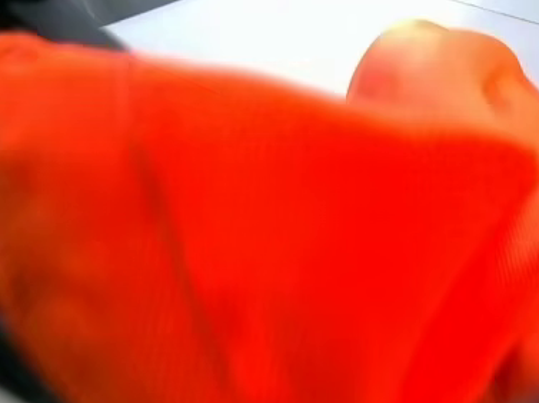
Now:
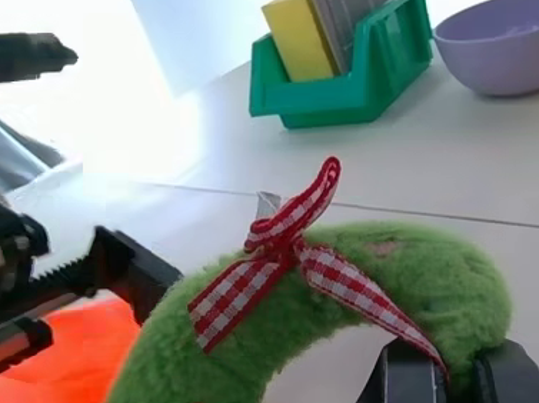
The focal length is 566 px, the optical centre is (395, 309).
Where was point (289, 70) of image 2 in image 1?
out of view
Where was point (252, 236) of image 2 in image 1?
moved
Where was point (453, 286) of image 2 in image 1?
moved
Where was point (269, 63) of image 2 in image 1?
out of view
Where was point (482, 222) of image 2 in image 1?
out of view
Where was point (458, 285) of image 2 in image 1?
moved
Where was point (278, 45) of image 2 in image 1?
out of view
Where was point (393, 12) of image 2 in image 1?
out of view
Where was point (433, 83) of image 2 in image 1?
out of view
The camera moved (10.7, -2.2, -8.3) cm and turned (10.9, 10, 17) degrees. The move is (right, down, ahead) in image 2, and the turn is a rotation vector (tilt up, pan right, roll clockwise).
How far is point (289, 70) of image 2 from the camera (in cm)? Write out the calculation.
Same point in image 1: out of view, so can't triangulate
Depth by eye: about 53.7 cm
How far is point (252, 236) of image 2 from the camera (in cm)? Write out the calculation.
Same point in image 1: it moved, so can't triangulate
Depth by eye: about 9.6 cm
